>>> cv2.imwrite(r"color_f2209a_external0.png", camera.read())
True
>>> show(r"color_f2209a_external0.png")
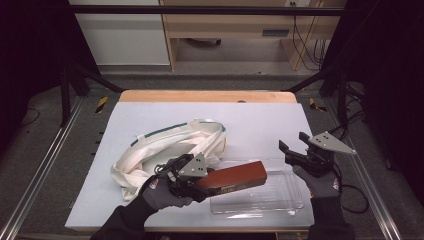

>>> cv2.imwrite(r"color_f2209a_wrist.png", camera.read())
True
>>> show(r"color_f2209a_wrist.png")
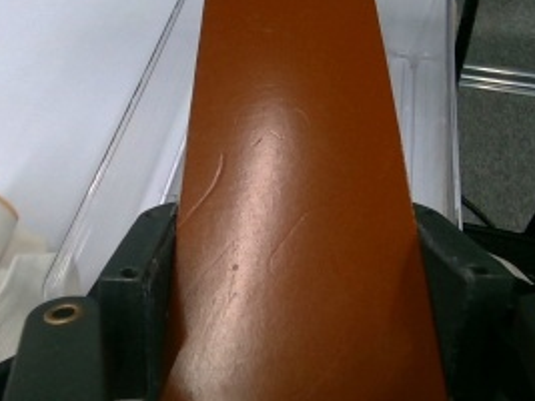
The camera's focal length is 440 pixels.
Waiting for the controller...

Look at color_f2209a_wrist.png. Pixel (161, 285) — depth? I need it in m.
0.077 meters
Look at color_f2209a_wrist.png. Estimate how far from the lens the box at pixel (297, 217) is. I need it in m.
0.089 meters
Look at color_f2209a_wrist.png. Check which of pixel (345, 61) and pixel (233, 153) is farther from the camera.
pixel (345, 61)
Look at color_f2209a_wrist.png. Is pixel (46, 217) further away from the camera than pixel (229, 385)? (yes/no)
yes
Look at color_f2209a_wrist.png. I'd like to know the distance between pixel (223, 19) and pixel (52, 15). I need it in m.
0.324 meters
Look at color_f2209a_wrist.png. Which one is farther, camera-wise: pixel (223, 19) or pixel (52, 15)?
pixel (52, 15)
